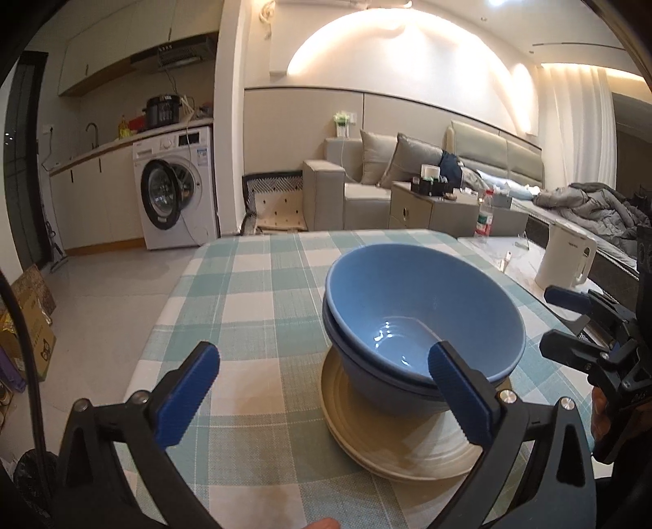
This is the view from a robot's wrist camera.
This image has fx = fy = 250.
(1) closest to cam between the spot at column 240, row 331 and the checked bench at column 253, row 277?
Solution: The spot at column 240, row 331
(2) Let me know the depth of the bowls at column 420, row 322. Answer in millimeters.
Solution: ~238 millimeters
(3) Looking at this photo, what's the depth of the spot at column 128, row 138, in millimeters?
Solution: ~1189 millimeters
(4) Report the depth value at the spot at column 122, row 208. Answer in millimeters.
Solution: ~1442 millimeters
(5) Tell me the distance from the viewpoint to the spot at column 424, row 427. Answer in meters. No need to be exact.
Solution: ~0.18 meters
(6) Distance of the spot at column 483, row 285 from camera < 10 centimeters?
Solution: No
